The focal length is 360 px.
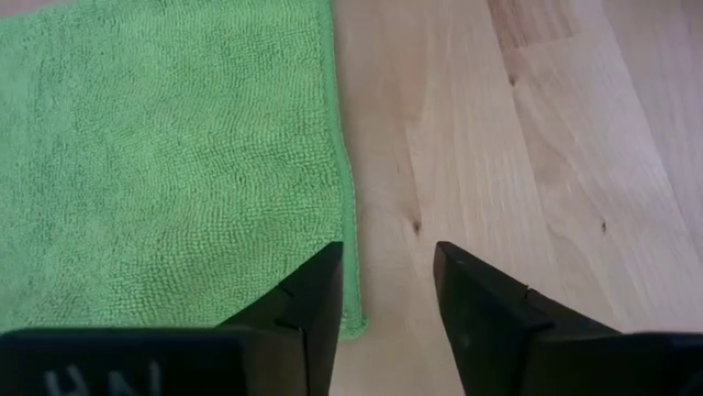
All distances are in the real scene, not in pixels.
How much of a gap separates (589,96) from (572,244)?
63mm

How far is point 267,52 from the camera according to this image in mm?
170

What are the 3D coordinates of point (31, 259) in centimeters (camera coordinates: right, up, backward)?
(-14.3, -2.5, -15.6)

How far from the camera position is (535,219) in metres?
0.137

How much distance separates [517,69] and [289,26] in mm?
108

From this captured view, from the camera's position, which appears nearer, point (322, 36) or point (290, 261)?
point (290, 261)

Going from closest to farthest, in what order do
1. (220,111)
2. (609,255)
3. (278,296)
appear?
(278,296)
(609,255)
(220,111)

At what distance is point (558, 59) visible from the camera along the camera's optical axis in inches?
5.97

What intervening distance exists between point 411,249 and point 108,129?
0.154 m

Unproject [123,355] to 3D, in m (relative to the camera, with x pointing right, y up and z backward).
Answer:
(-0.023, -0.015, -0.035)

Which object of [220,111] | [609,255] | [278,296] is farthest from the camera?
[220,111]

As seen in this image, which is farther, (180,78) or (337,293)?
(180,78)

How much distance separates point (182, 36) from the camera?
178 millimetres

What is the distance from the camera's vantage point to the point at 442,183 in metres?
0.146

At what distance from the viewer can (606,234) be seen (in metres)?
0.132

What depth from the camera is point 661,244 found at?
12.9 cm

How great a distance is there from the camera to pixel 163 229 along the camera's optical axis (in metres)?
0.150

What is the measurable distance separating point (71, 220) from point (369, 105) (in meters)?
0.144

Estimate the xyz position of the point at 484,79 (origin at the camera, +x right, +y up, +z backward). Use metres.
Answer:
(0.057, 0.053, -0.154)

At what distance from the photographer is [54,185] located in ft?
0.545

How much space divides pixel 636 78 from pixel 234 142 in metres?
0.171

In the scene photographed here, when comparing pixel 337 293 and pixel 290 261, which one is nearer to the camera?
pixel 337 293

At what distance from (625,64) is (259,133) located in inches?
6.20
